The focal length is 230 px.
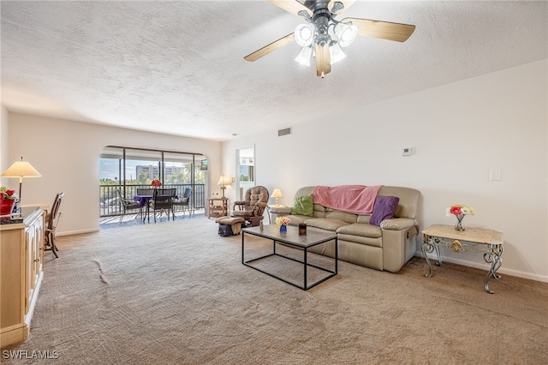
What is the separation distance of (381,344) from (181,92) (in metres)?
3.83

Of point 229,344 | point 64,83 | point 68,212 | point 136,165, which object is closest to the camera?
point 229,344

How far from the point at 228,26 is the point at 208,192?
637 centimetres

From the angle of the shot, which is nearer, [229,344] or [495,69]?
[229,344]

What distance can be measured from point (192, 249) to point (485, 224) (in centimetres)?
432

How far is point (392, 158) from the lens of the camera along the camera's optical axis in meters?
3.93

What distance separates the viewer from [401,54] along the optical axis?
2537 millimetres

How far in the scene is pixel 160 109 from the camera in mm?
4348

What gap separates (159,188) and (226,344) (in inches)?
283

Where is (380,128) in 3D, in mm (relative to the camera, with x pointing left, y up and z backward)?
(-1856, 946, -4066)

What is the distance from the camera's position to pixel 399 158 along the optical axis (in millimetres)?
3852

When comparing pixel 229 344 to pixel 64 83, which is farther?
pixel 64 83

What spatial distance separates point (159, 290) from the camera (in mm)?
2531

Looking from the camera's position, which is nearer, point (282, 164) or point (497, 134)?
point (497, 134)

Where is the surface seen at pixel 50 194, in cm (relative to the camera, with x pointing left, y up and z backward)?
(475, -26, -496)

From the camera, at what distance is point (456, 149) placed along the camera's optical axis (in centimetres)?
329

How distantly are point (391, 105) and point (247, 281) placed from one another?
11.6 feet

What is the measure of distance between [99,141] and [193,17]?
16.6ft

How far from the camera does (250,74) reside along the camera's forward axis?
300 cm

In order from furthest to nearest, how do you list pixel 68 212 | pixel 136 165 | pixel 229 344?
1. pixel 136 165
2. pixel 68 212
3. pixel 229 344

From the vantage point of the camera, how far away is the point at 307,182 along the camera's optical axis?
5.24m

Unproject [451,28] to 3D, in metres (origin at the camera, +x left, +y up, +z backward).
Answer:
(-1.60, 1.39, -2.11)

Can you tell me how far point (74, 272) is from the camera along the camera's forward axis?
298 centimetres
